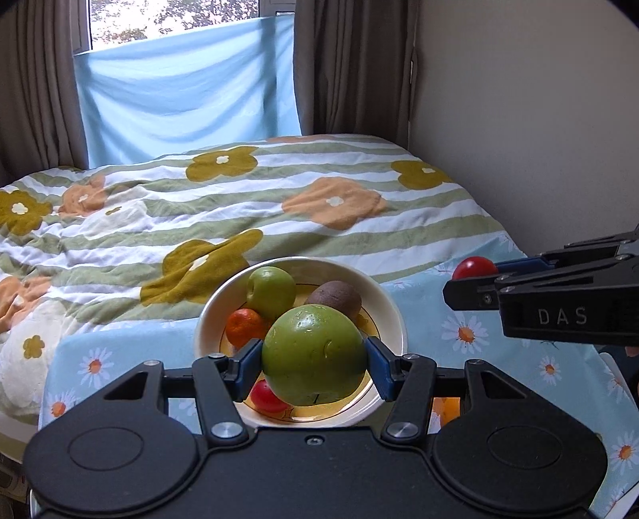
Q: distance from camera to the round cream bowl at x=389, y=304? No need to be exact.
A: about 12 inches
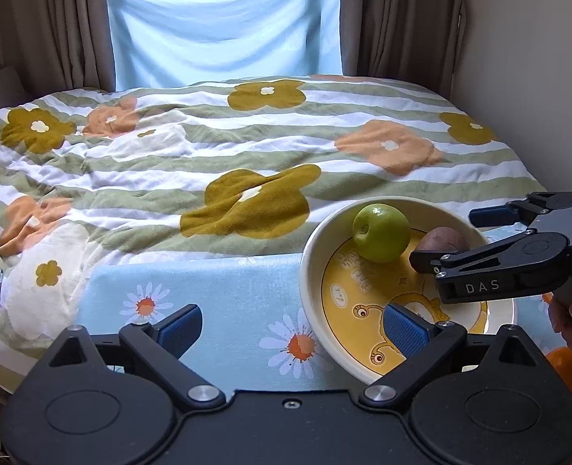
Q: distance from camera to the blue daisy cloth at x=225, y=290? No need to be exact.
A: about 10 inches
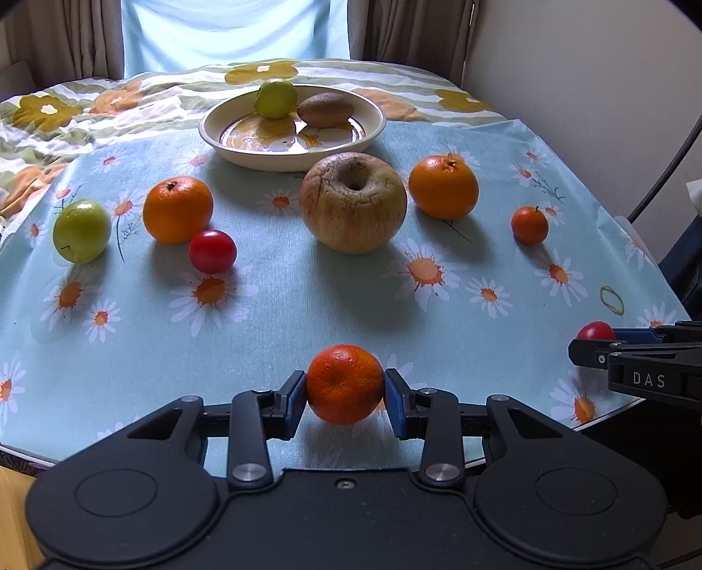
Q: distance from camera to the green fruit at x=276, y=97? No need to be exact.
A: about 12 inches
